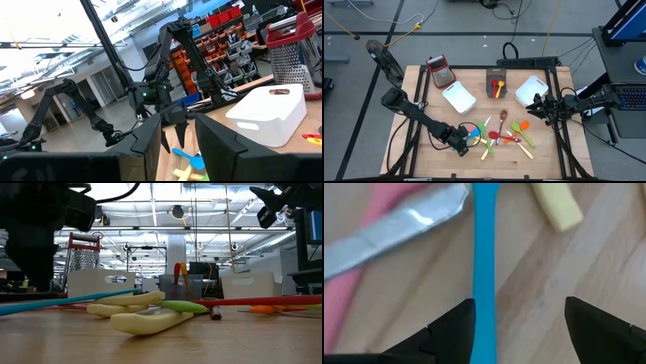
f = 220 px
Input: Depth to point column 553, row 322, please. A rough figure will do. Tell me briefly.
Output: The depth is 150 millimeters.
Input: how far apart the knife blade located at column 379, row 236 and the blue spatula located at column 484, row 243
A rough figure will do. Tell me briefly.
Output: 53 millimeters or so.
Input: Depth to the pink spatula located at column 379, row 202, please. A rough figure will do. Tell me briefly.
Output: That's 115 millimeters.
Input: What distance separates the blue spatula located at column 484, row 243 from the camera? A rough figure will do. Tell me briefly.
Output: That's 108 millimeters.
Input: Find how much deeper point column 527, row 277 is than the knife blade located at column 379, row 236 in this image. A rough figure will do. Tell me briefly.
Output: Around 29 millimeters deeper.
Input: What depth would a depth sensor at the camera report for point column 572, row 212? A rough figure will do. Tell me briefly.
Output: I'd estimate 127 millimeters.
Input: Tell me the distance between the camera and point column 345, row 301. A rough figure will do. Tell me briefly.
Output: 120 millimeters or so.
Input: Say the depth of point column 370, row 310. A rough figure will do. Tell me briefly.
Output: Point column 370, row 310 sits about 124 millimeters away.
